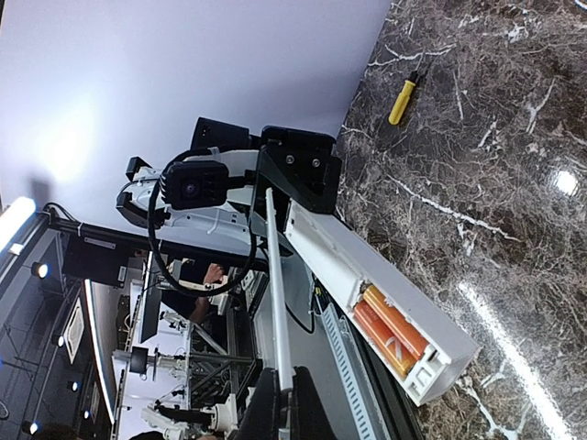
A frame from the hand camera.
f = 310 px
Input: The spot at (516,122) closer than the spot at (404,386)?
Output: no
Input: In three-dimensional space, how far apart are the spot at (516,122) and the spot at (239,362)? Use m.
Output: 3.73
Input: Tell me the distance from the viewpoint to the spot at (283,340). Use m.
Output: 0.10
